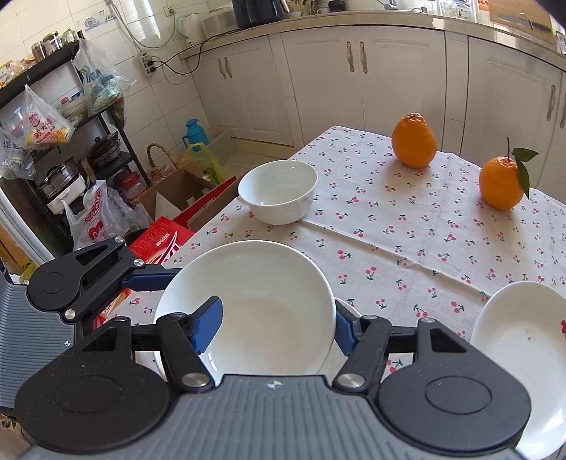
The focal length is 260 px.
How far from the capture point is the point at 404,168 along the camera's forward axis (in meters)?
0.41

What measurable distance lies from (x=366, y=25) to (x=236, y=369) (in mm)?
1152

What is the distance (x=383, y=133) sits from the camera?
1.05 metres

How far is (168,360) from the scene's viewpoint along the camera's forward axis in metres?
0.06

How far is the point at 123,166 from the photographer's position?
1240 mm

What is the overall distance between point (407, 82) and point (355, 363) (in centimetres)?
111.6

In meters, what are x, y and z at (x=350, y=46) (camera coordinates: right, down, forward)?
(0.314, -0.817, 0.836)

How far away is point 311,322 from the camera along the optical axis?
0.445 feet

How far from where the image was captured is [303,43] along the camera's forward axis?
0.95 metres

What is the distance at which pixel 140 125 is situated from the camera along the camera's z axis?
57.68 inches

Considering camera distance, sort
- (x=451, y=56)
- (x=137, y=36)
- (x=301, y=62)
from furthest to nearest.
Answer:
1. (x=137, y=36)
2. (x=301, y=62)
3. (x=451, y=56)

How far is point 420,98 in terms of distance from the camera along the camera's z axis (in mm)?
812

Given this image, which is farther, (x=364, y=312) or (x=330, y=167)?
(x=330, y=167)

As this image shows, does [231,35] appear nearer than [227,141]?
Yes

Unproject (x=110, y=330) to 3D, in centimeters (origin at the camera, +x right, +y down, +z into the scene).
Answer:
(-6.1, 3.2, 8.0)

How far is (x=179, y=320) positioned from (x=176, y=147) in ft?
6.21

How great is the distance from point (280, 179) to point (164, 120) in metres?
1.60

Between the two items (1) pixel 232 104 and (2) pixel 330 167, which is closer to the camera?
(2) pixel 330 167

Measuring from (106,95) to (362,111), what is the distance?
1179mm

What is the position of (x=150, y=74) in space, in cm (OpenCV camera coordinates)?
(-81.3, -110.3, 132.4)

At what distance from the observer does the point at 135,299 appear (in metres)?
0.33

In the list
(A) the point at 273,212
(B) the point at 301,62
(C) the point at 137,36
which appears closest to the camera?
(A) the point at 273,212

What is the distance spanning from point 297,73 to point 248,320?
4.255 ft
